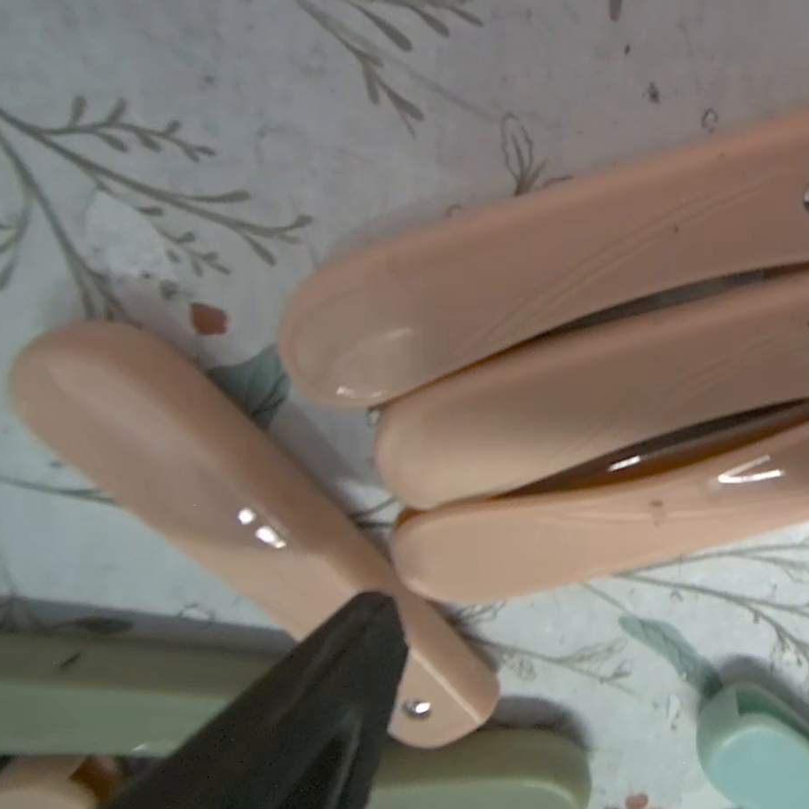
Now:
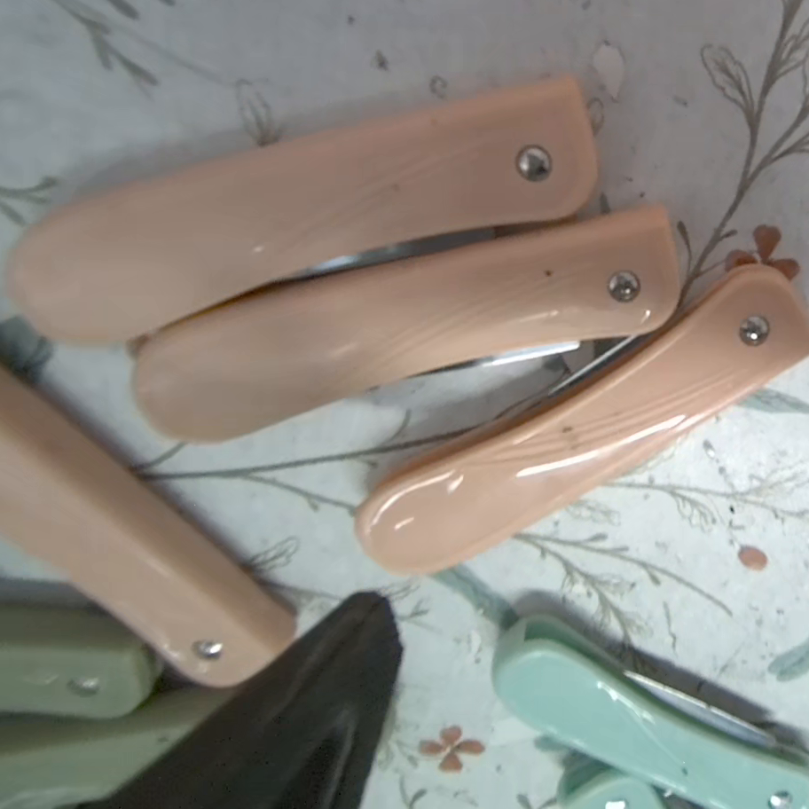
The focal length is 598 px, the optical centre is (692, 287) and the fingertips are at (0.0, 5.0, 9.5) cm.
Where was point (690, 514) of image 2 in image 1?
out of view
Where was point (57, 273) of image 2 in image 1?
[322, 327]
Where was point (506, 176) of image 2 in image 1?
[792, 211]
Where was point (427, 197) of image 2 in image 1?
[705, 238]
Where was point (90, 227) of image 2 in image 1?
[362, 280]
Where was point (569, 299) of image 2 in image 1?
out of view
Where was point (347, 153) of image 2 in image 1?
[625, 193]
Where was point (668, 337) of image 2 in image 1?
out of view
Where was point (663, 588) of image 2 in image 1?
out of view
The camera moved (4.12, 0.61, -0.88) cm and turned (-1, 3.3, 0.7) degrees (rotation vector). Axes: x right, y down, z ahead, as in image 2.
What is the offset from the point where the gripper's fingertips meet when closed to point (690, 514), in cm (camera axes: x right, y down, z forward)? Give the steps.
Match in image 1: out of view, so can't triangulate
Estimated depth ≈ 13.7 cm
Right of the camera ≈ 0.0 cm
Down from the camera ≈ 4.9 cm
From the fingertips = (right, down, depth) - fingertips = (0.0, 4.9, 13.7) - (0.0, 5.0, 9.5) = (0.0, -0.1, 4.2) cm
Between the fingers? no
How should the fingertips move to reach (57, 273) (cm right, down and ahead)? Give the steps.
Match in image 1: (322, 327)
Lens distortion: small
Without the rotation = (322, 327) rotated by (1, -3.3, -0.7) degrees = (273, 323)
Shift in x = 273 - 57 = 216 px
Pixels from centre = 273 - 692 = -419 px
Depth = (focal length * move right - pixels from centre * move ahead) / shift = (598 * 4.12 - (-419) * (-0.88)) / 216 = (2463.76 - 368.72) / 216 = 2095.04 / 216 = 9.7 cm
Right of the camera = (x - centre x) * depth / focal length = (57 - 692) * 9.7 / 598 = -10.3 cm
Down from the camera = (y - centre y) * depth / focal length = (273 - 287) * 9.7 / 598 = -0.2 cm
From the fingertips = (right, down, depth) - fingertips = (-10.3, -0.2, 9.7) - (0.0, 5.0, 9.5) = (-10.3, -5.2, 0.2) cm
Between the fingers? no
